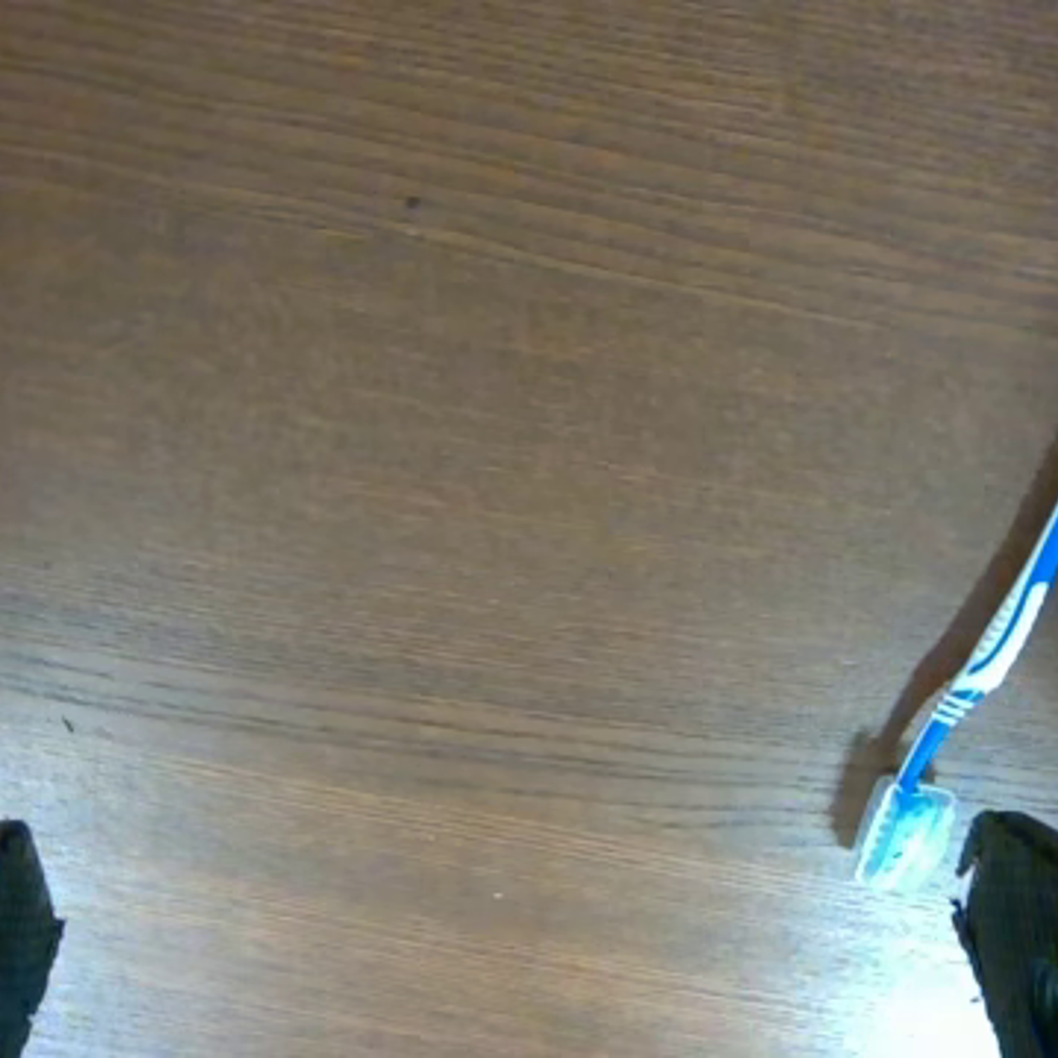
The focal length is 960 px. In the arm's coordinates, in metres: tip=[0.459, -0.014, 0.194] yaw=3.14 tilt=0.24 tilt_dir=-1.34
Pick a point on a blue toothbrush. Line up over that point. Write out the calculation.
Blue toothbrush: pixel (903, 839)
Where the gripper would land: (552, 497)
Gap right in the image ≈ 0.114 m
Gap up in the image ≈ -0.107 m
Image right, in the arm's axes = (cos(yaw), sin(yaw)) = (cos(3.14), sin(3.14)) = (-1.000, 0.002)
Image up, in the arm's axes = (-sin(yaw), cos(yaw)) = (-0.002, -1.000)
Move = gap right × image right + gap up × image up = 0.114 × (-1.000, 0.002) + (-0.107) × (-0.002, -1.000) = (-0.114, 0.107) m
New position = tip + move = (0.459, -0.014) + (-0.114, 0.107) = (0.345, 0.093) m
Distance to move = √((-0.114)² + 0.107²) = 0.156 m
Lined up before the move (within 0.02 m)? 0.156 ≥ 0.02, so no
